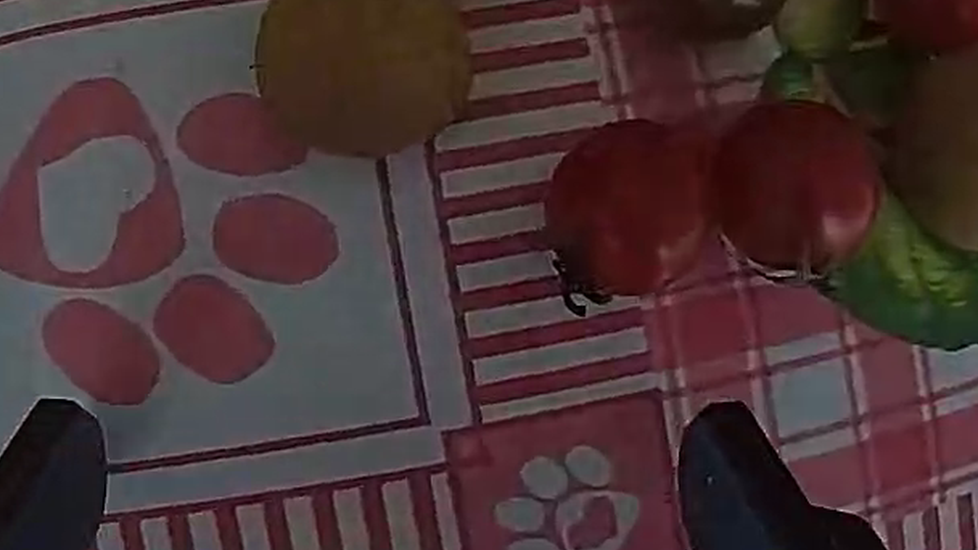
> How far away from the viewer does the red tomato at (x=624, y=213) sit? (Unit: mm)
Around 118 mm
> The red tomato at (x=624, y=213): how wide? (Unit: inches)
Around 0.8 in
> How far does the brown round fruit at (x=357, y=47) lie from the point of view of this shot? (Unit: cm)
Around 11.8 cm
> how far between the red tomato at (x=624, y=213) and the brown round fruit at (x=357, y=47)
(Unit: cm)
Around 3.8 cm
